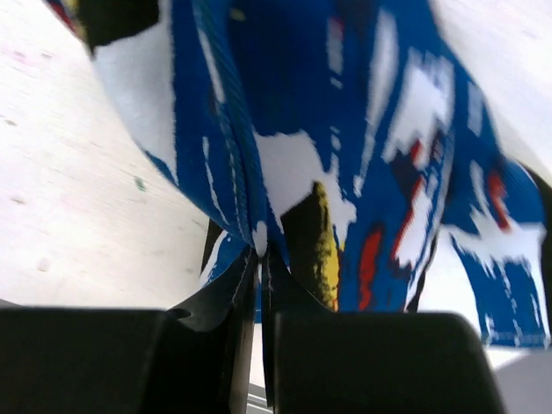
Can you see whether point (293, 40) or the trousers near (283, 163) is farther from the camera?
My answer is the trousers near (283, 163).

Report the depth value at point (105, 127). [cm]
15.2 cm or so.

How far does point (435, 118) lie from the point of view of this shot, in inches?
I'd say 5.5 in.

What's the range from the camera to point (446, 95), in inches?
5.2 in or so.

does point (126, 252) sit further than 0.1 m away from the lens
yes

